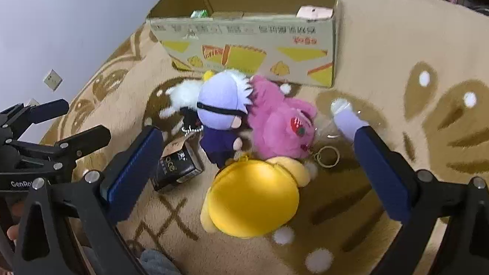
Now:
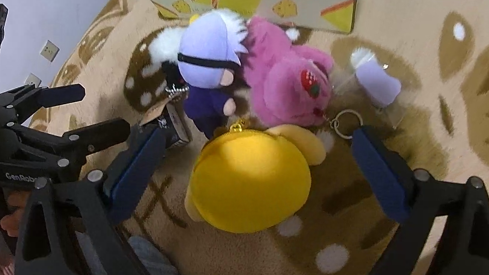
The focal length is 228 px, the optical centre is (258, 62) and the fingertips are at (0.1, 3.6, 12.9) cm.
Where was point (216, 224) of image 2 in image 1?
[226, 230]
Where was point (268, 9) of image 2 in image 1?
[267, 69]
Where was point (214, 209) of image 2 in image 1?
[224, 218]
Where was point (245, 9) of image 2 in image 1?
[249, 69]
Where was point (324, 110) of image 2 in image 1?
[308, 146]
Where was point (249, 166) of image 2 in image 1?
[253, 184]
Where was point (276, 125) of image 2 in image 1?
[272, 157]
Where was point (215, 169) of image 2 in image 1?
[227, 188]
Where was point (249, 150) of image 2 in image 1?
[254, 173]
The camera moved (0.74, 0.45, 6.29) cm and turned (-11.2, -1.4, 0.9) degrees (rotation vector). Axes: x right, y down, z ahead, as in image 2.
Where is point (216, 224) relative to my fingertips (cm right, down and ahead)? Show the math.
Match in image 1: (226, 230)
Lens distortion: too large to triangulate
Estimated depth ≈ 12.9 cm
Right of the camera ≈ -3.0 cm
Down from the camera ≈ 11.5 cm
From the fingertips = (right, down, depth) − fingertips = (-3.0, 11.5, 12.9) − (0.1, 3.6, 12.9) = (-3.1, 7.9, 0.0) cm
Is that point where the fingertips would close? no
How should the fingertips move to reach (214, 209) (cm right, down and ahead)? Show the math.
Match in image 1: (224, 218)
Lens distortion: too large to triangulate
Estimated depth ≈ 13.2 cm
Right of the camera ≈ -3.1 cm
Down from the camera ≈ 10.2 cm
From the fingertips = (right, down, depth) − fingertips = (-3.1, 10.2, 13.2) − (0.1, 3.6, 12.9) = (-3.2, 6.6, 0.3) cm
Is that point where the fingertips would close? no
